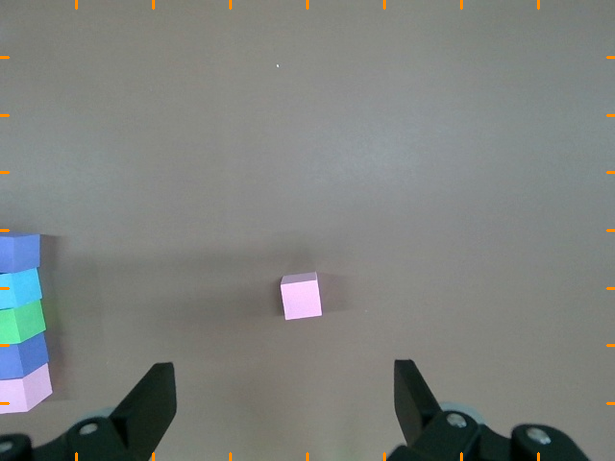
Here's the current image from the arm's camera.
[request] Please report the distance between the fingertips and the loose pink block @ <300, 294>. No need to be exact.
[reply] 44 centimetres
